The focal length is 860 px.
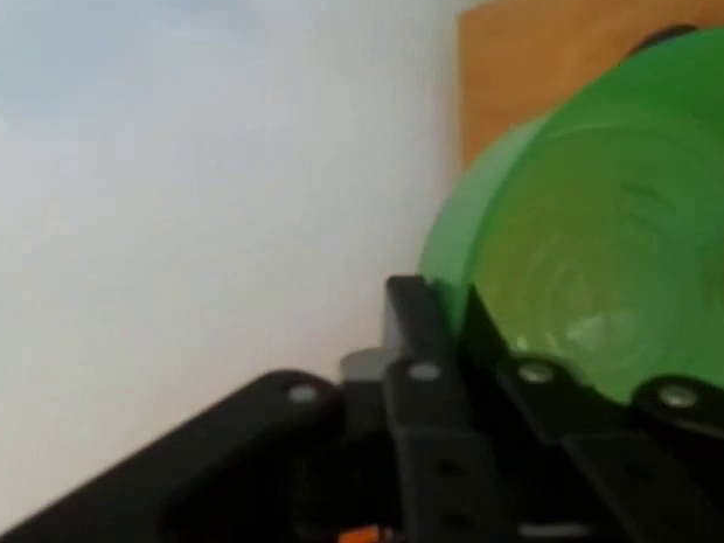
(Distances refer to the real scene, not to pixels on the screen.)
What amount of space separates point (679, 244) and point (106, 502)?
167 mm

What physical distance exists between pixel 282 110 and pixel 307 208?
0.075m

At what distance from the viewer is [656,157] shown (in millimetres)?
212

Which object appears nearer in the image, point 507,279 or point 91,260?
point 507,279

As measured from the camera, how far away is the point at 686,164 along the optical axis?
0.213 meters

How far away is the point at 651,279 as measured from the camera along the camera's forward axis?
0.222 meters

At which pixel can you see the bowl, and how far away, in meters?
(615, 197), 0.215 meters

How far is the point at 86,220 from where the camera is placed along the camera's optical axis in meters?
0.583

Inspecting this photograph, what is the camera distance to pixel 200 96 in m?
0.601

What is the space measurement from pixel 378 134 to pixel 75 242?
0.239 m

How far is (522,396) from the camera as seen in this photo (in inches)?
4.92

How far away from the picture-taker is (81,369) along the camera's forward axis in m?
0.594

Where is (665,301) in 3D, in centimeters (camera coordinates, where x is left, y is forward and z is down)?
(-7.5, 22.3, 0.7)

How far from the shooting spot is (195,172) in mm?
607

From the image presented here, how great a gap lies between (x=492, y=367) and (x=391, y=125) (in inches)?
20.98

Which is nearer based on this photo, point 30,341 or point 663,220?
point 663,220

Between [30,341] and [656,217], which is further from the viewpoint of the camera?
[30,341]

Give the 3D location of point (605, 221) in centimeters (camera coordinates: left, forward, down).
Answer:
(-5.9, 21.6, -1.2)
